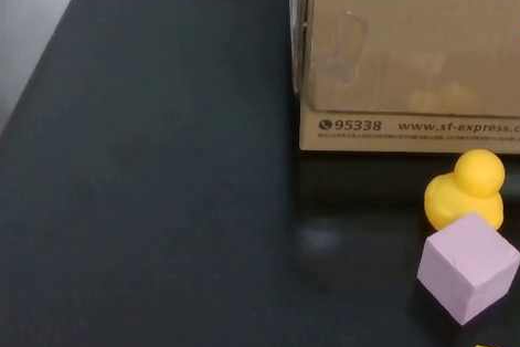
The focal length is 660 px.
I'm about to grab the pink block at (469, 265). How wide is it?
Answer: About 0.049 m.
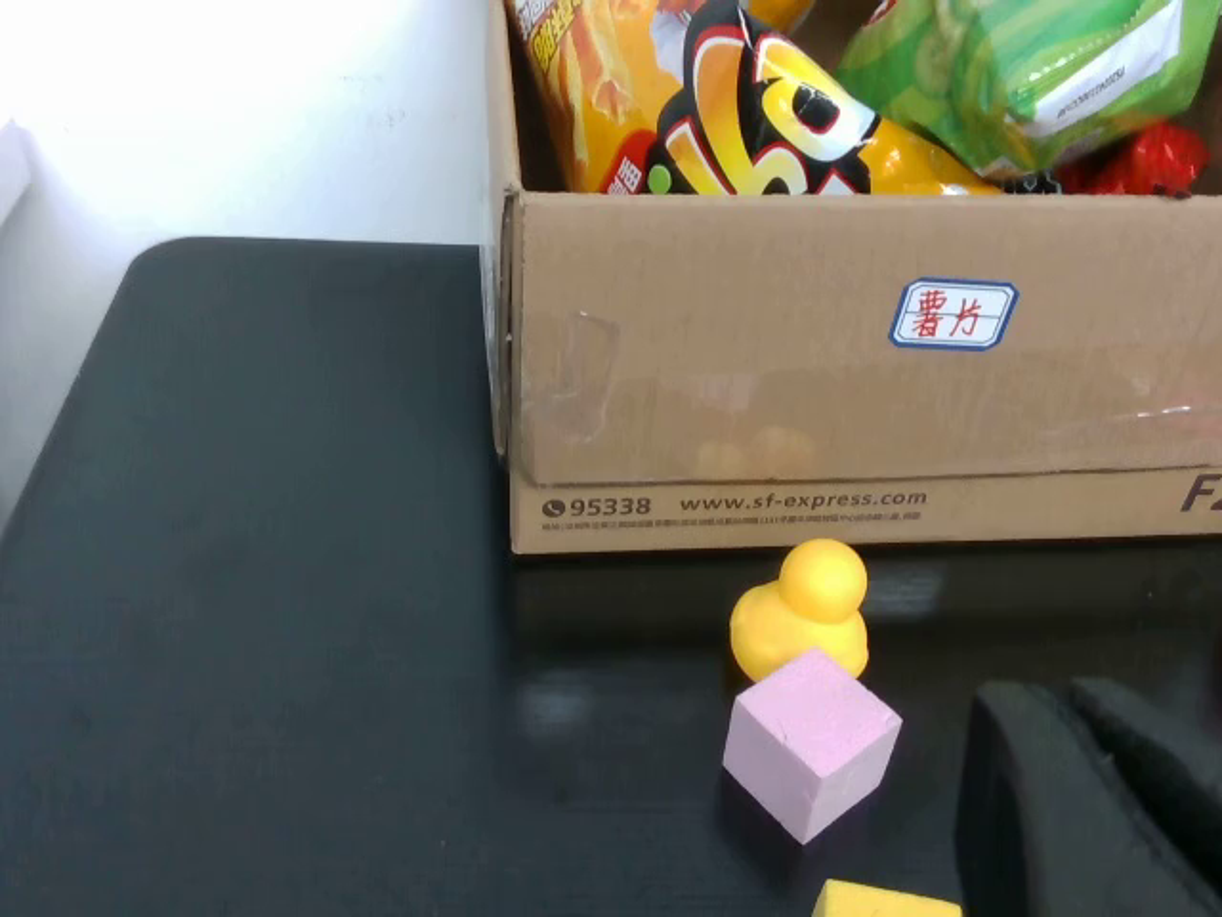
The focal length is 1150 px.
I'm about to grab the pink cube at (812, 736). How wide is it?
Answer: About 0.048 m.
